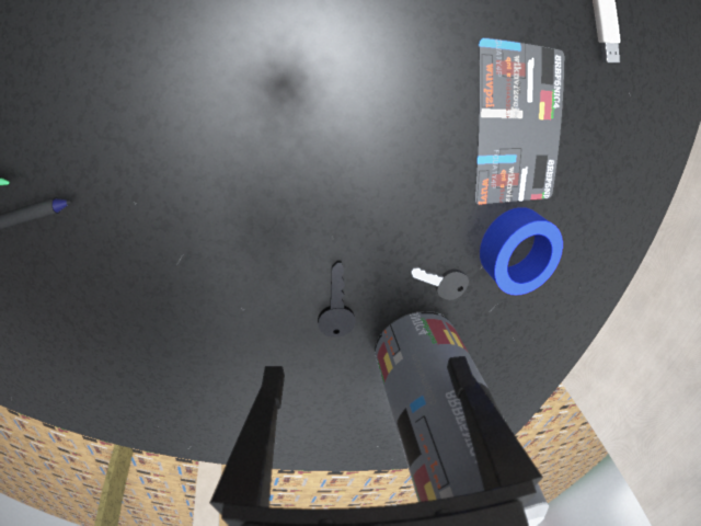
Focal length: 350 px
Please report the distance between the lens and the plug at (607, 30). (in cm)

I'd estimate 12.3 centimeters.

If I'm looking through this camera, how far away is the key at (336, 309) in cm?

19.1 centimeters.

What is the Euclidean distance between the card at (517, 121) and the point at (13, 109) in cm?

Approximately 26.1 centimeters.

Depth order question: does the card at (517, 121) come after the point at (548, 388) going away from the camera? Answer yes or no.

No.

How far away does the can at (434, 408) sit from the point where this was shot in cm?

Approximately 14.5 centimeters.

So how far away from us is the point at (470, 117) in this picture in cm?

Around 15.1 centimeters.

From this vantage point, how far off is the point at (177, 194) in cm?

Roughly 14.8 centimeters from the viewpoint.

Estimate depth: the point at (294, 289). (in cm)

Estimated at 18.5 centimeters.

